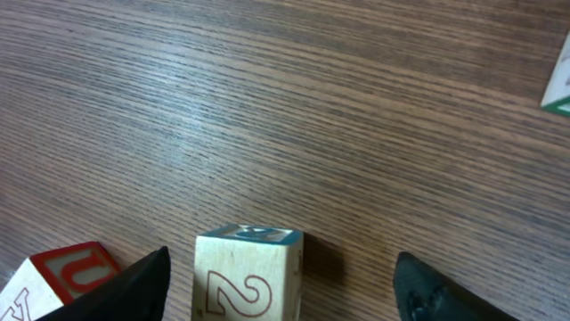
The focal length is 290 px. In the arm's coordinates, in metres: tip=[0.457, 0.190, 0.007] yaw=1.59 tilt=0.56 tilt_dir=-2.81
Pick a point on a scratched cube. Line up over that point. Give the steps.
Scratched cube: pixel (248, 257)
Where the gripper would land: (281, 266)
Error right in the image ≈ -0.008 m
Error up in the image ≈ 0.005 m
Image right, in the arm's axes = (cos(yaw), sin(yaw)) = (cos(1.59), sin(1.59)) = (-0.019, 1.000)
Image up, in the arm's axes = (-sin(yaw), cos(yaw)) = (-1.000, -0.019)
Move = error right * image right + error up * image up = -0.008 * (-0.019, 1.000) + 0.005 * (-1.000, -0.019) = (-0.005, -0.008) m
Goal = tip + move = (0.457, 0.190) + (-0.005, -0.008) = (0.452, 0.182) m
Length of the move = sqrt((-0.005)^2 + (-0.008)^2) = 0.009 m
Lined up already (within 0.02 m)? 0.009 < 0.02, so yes
